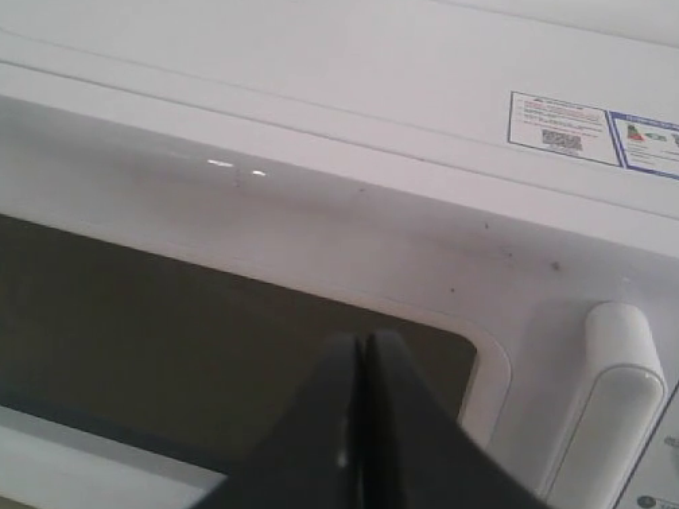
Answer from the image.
Tell me the distance from the viewpoint to point (353, 264). In centimetres, please.
Roughly 23.7 cm.

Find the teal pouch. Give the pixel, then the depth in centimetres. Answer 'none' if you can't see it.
none

From this vantage point, how far off is point (364, 10)? In centimetres, please.
Roughly 42.8 cm.

Which of the vertical bar handle and point (125, 393) is at the greater distance from the camera? Answer 'none' if you can't see it.
Point (125, 393).

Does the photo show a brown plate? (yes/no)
No.

